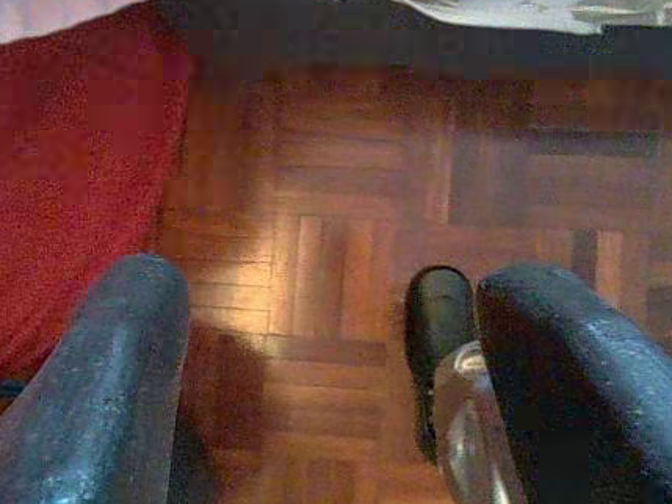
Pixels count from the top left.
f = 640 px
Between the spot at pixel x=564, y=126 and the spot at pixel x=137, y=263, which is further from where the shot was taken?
The spot at pixel x=564, y=126

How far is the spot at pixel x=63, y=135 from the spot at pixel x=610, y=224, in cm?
52.6 centimetres

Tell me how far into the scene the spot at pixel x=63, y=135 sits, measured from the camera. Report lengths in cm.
42.7 centimetres

